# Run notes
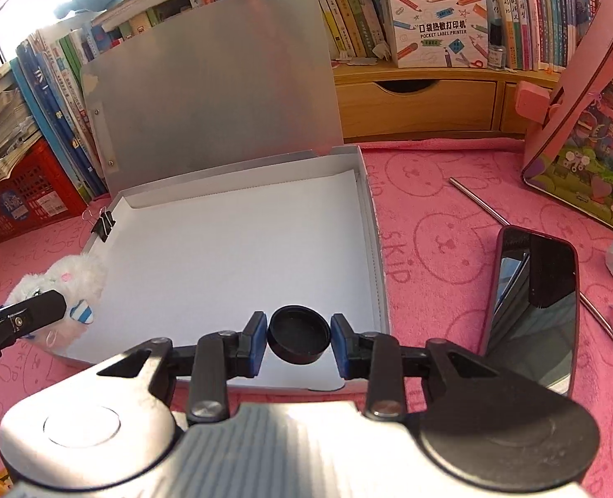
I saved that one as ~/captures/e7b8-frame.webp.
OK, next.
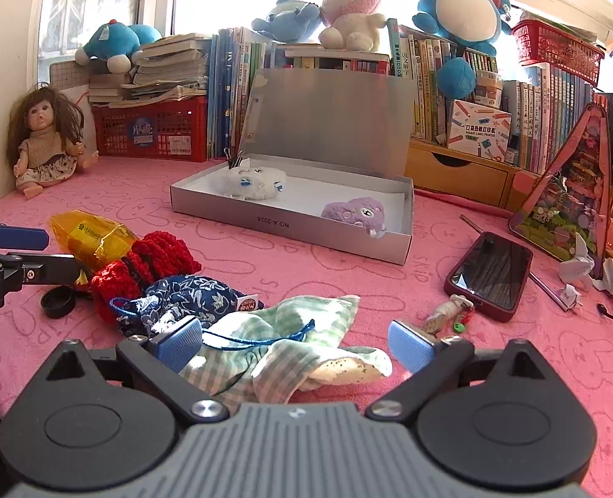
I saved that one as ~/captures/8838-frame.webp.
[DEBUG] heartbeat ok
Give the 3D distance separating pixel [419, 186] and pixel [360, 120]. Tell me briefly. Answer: About 166 mm apart.
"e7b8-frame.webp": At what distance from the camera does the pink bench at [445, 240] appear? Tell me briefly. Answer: Roughly 246 mm from the viewpoint.
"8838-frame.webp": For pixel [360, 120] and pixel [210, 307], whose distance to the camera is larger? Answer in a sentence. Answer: Pixel [360, 120] is the farther one.
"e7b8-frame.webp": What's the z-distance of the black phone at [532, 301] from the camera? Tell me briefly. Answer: 174 mm from the camera.
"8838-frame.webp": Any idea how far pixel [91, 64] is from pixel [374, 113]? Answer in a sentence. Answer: It's about 757 mm.
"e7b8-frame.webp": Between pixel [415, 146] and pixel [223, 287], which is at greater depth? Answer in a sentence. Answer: That would be pixel [415, 146].
